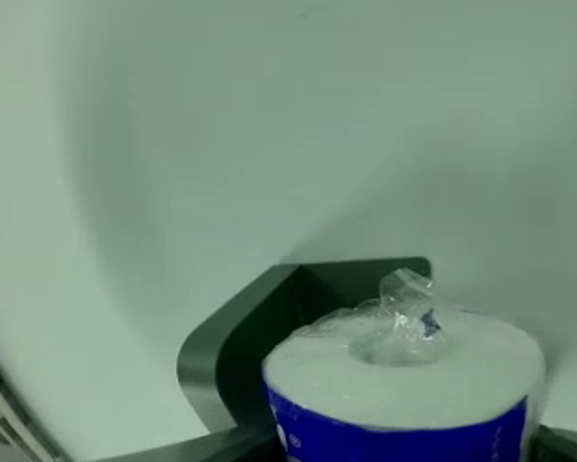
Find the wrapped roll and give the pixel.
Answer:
(407, 451)

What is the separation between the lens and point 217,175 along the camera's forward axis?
18.7 centimetres

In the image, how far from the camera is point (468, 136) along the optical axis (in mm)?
118

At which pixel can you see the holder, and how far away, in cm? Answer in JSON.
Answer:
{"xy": [247, 327], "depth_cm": 12.7}

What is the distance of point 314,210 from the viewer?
0.165 m

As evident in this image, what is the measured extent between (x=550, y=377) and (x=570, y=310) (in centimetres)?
5.9

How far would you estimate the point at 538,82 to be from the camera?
95 mm

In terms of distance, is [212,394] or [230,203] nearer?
[212,394]

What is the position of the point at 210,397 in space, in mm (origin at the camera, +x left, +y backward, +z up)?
(33, -99, -60)

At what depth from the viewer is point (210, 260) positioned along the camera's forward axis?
0.210m

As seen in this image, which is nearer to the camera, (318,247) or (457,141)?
(457,141)

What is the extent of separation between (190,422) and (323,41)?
1.273 feet

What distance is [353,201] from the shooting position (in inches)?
6.04

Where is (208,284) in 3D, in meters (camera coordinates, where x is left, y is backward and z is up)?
(0.060, -0.218, -0.038)

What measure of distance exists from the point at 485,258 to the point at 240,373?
0.453ft

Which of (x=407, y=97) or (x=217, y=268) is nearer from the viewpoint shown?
(x=407, y=97)

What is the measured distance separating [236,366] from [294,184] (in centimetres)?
10.0

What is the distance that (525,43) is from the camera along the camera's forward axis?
0.094 metres

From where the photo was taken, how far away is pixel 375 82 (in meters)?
0.133
